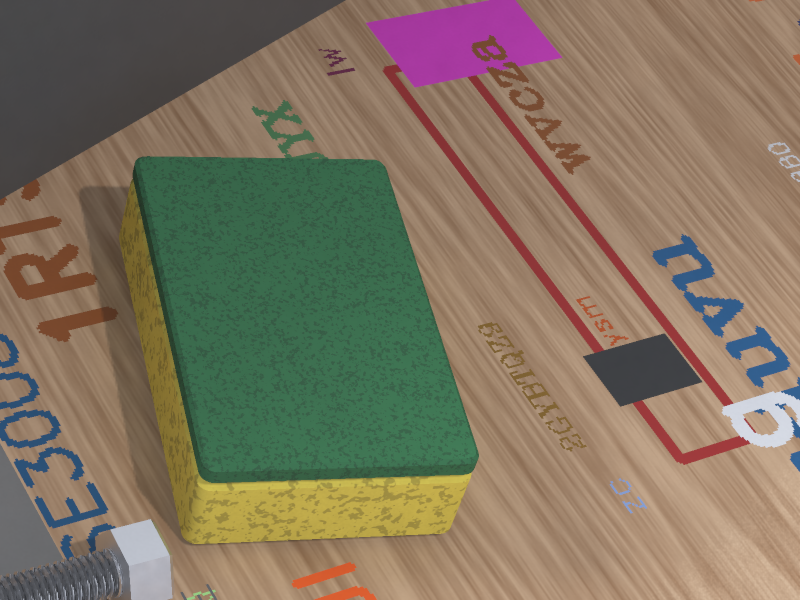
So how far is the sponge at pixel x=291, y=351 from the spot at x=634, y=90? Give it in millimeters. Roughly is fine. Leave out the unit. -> 198
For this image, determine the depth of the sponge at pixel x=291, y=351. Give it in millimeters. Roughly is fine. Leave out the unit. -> 561
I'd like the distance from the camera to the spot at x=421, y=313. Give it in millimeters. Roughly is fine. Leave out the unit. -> 581
